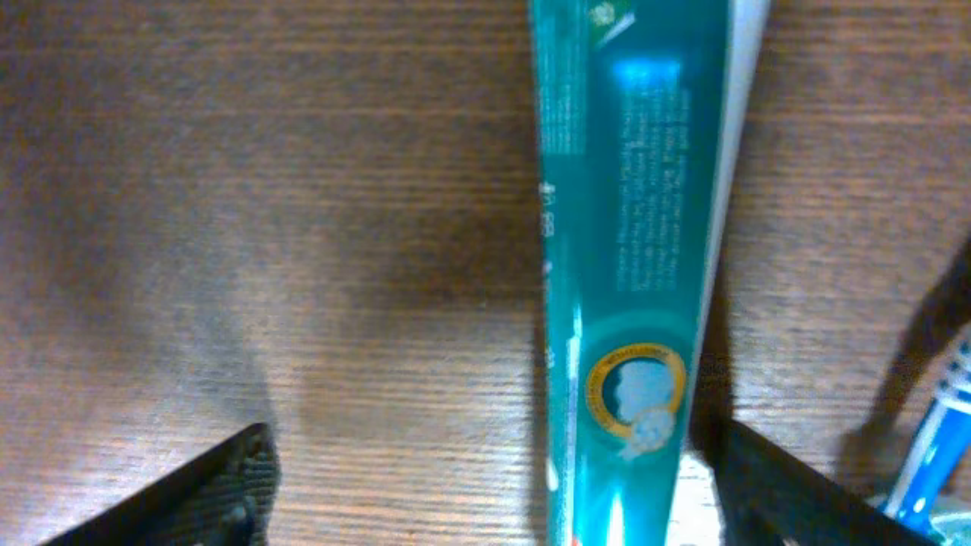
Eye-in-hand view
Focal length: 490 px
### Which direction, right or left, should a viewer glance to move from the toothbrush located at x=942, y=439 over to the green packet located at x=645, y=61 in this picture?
Left.

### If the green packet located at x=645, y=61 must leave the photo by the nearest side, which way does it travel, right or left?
Right.

